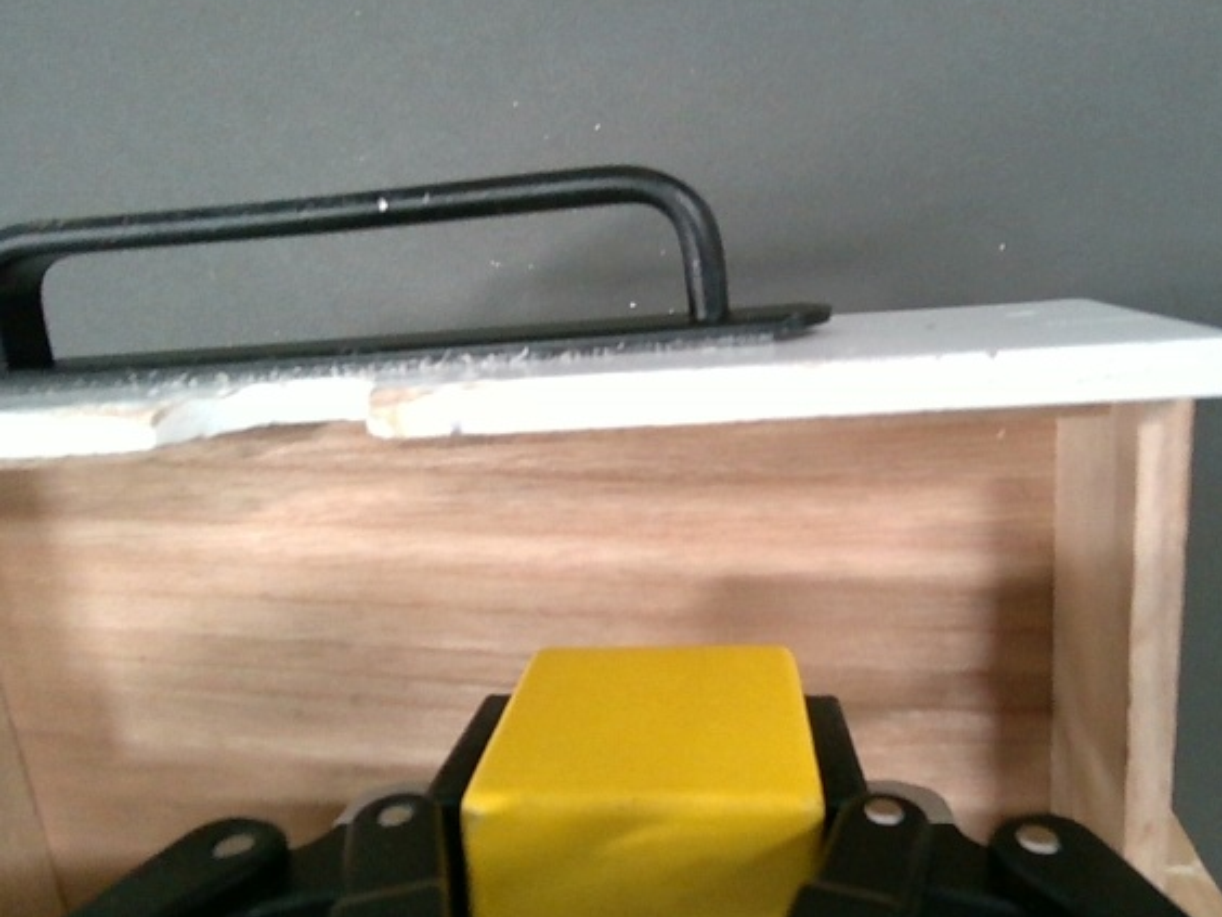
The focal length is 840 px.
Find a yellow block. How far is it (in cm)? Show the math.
Position in the image: (642, 803)
Edge pixels: (462, 808), (822, 808)
Size in pixels = 822 − 462 = 360 px
Physical size ≈ 4.6 cm
Distance from the camera = focal length × physical size ÷ size in pixels = 840 × 4.6 ÷ 360 = 10.7 cm
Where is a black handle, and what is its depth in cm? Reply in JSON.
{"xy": [31, 246], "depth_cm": 17.4}
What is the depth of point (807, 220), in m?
0.30
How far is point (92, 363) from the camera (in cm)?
18.8
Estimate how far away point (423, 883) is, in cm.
9.8
